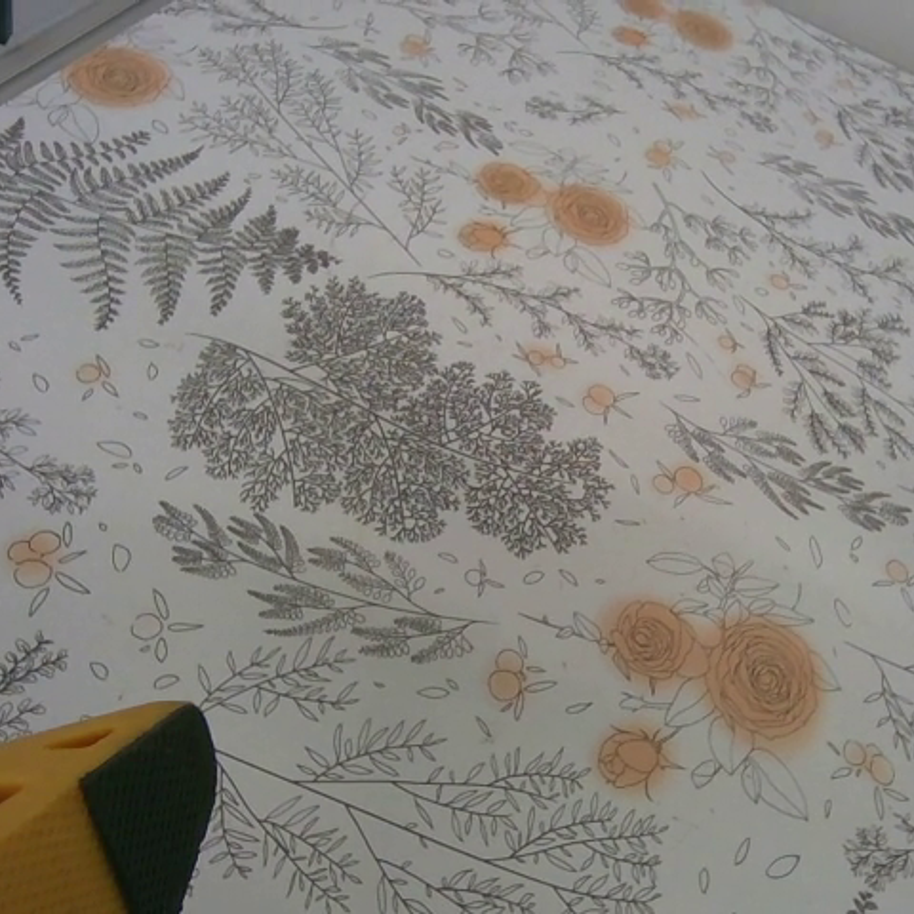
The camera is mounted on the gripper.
**How much approach distance remains between the fingertips and the fern-and-flower printed table cloth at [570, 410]? Use a full sentence.**
Moving straight along its axis, the tool tip reaches the level of the fern-and-flower printed table cloth after 20.5 cm.

**If the jaws kept going straight ahead, would they pass within 1.5 cm of the fern-and-flower printed table cloth?**
No

